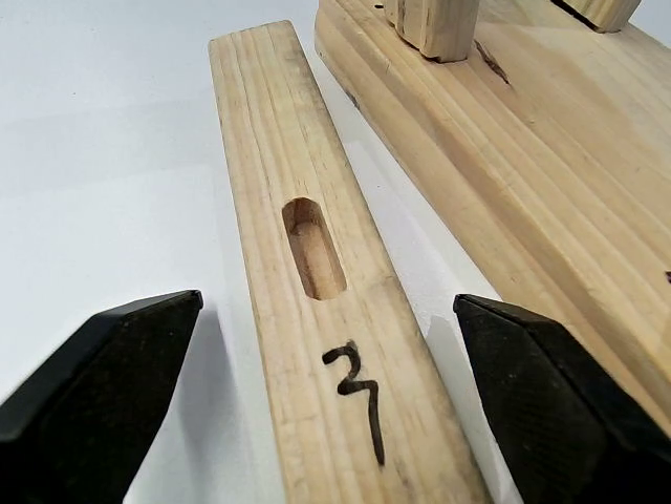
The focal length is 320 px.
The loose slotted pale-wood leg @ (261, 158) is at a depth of 103 millimetres.
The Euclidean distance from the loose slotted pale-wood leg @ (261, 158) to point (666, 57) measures 198 millimetres.
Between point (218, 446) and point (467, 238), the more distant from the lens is point (467, 238).
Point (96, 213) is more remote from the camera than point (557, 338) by 57 millimetres.
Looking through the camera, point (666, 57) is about 146 millimetres away.
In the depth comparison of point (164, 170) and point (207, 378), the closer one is point (207, 378).
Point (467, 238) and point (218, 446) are 107 millimetres apart.
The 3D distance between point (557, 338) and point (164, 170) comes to 145 millimetres.
